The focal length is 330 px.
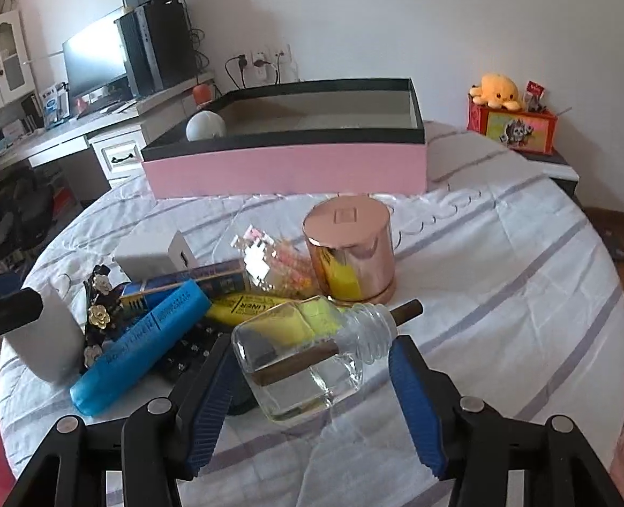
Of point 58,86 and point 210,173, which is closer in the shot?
point 210,173

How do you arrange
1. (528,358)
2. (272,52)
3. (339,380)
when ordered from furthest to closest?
(272,52), (528,358), (339,380)

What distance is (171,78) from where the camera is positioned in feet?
3.48

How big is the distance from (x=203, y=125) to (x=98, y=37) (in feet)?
4.80

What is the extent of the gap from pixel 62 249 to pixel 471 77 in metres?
1.37

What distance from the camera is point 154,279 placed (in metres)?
0.18

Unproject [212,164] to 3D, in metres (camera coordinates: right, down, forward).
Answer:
(-0.091, -0.082, 0.289)

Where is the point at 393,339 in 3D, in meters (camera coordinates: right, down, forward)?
(0.029, 0.031, 0.114)

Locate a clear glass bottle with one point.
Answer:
[303, 364]

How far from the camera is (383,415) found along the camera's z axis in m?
0.13

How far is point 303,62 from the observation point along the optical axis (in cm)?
118.3

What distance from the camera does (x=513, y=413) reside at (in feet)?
0.37

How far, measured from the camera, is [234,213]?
10.82 inches

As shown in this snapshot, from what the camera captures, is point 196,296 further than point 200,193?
No

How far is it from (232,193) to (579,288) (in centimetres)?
29.6

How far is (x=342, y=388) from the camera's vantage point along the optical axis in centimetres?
11.2

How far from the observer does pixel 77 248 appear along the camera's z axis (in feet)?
0.89

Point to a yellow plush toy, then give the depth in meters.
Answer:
(499, 91), 0.907 meters

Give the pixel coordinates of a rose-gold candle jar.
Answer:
(350, 251)

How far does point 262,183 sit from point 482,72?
121.5cm
